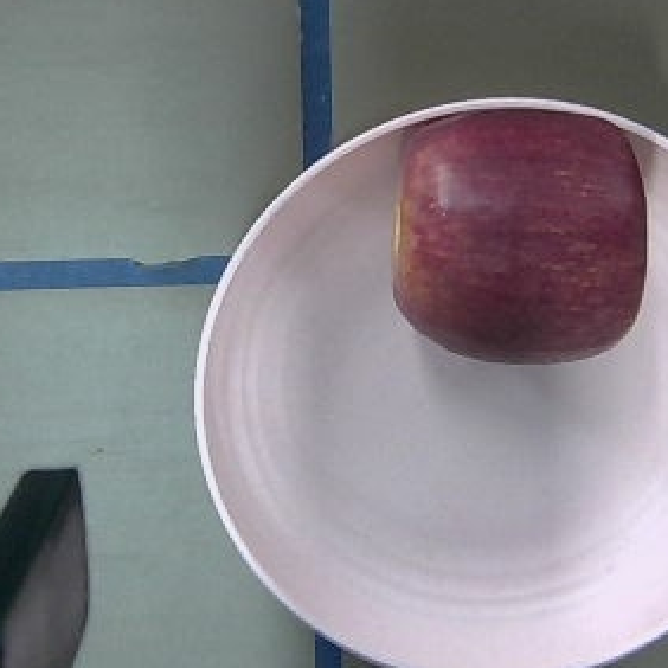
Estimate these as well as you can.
[request] In the real world, how wide is the apple located at (522, 200)?
[reply] Approximately 67 mm
[request] the depth at the apple located at (522, 200)?
[reply] Approximately 292 mm
